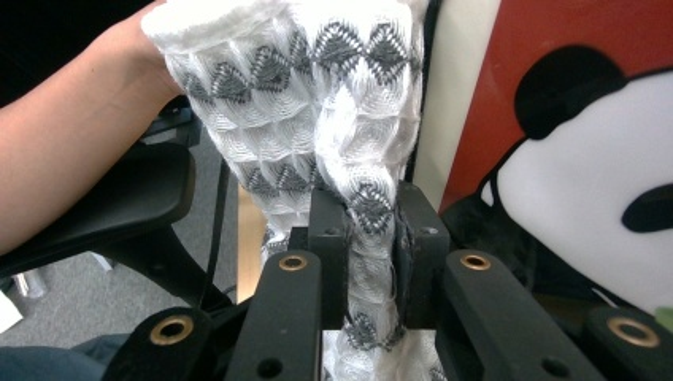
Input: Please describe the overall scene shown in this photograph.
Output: A black gripper is pinching a white knitted textile with rows of dark grey diamond patterns, while a person's arm reaches in from the left towards its upper part. A panda design on a red and white background is visible on the right. Part of a black chair and a grey floor can be seen on the left.
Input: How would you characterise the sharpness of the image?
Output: Slightly soft and grainy.
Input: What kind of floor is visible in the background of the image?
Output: The floor appears to be covered in grey carpet.
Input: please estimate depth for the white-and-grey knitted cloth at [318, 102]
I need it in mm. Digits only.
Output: 87
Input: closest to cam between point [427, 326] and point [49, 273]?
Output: point [427, 326]
